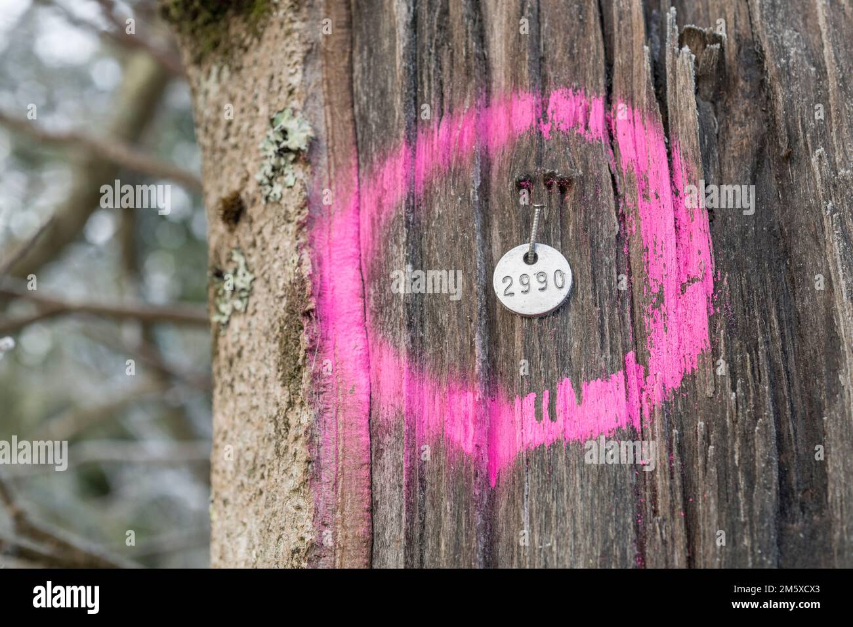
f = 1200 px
**Question:** So is the surface at (x=661, y=400) further from the camera than 0.8 m, would you say?
**Answer:** No

**Question:** Can you tell me which is farther away, the surface at (x=269, y=23) or the round metal tag located at (x=532, y=281)?
**Answer:** surface at (x=269, y=23)

**Question:** I need the actual distance from the round metal tag located at (x=532, y=281) to the surface at (x=269, y=23), not the on-screen one. Give it in meters.
**Answer:** 0.178

